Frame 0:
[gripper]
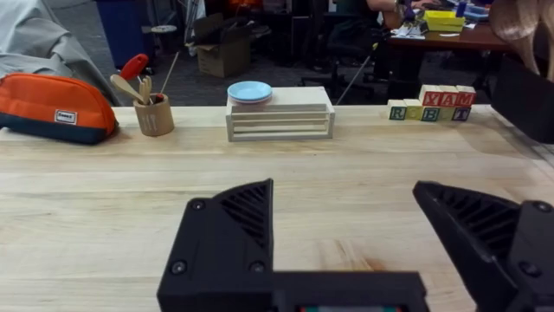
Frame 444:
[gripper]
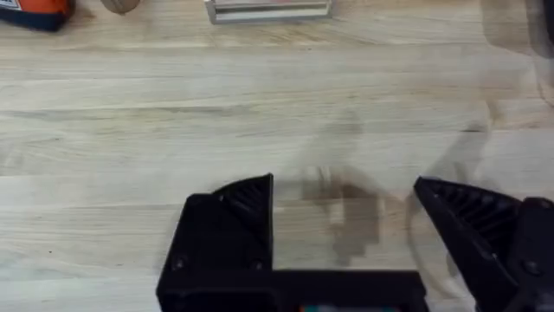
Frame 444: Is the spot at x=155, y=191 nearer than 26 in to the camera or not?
Yep

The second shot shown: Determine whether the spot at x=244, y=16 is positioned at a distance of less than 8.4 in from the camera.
Nope

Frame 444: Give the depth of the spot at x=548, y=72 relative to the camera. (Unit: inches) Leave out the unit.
18.7

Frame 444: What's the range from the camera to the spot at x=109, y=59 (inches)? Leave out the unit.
18.4

